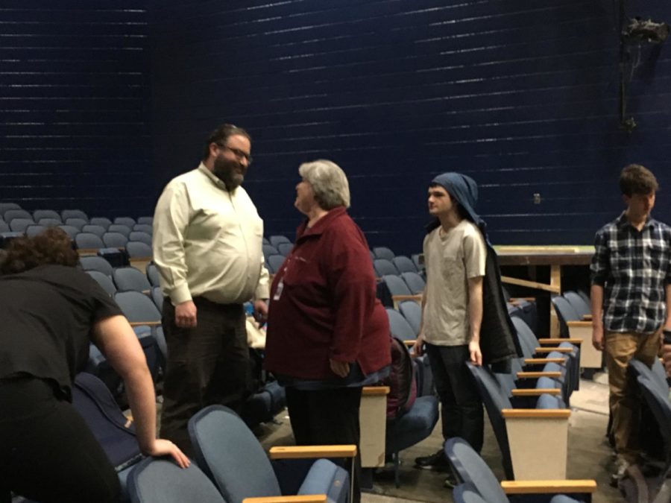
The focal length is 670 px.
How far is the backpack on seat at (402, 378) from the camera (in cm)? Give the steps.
Opposite edges: (393, 337), (400, 415)
Physical span ≈ 30.9 cm
Span in the image = √((400 − 393)² + (415 − 337)²) = 78 px
Distance = focal length × physical span / span in the image = 670 × 30.9 / 78 = 265.4 cm
